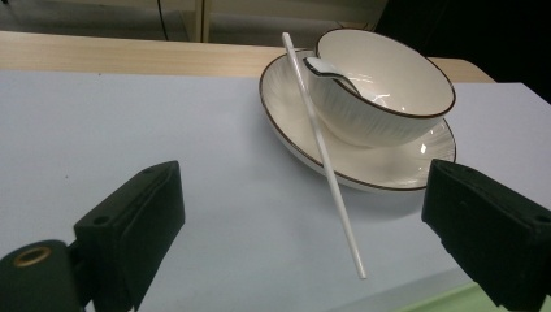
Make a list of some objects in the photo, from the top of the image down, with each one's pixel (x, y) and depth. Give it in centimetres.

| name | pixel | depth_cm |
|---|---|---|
| white ceramic spoon | [319, 66] | 16.9 |
| white bowl | [403, 96] | 24.8 |
| white plate | [403, 168] | 24.1 |

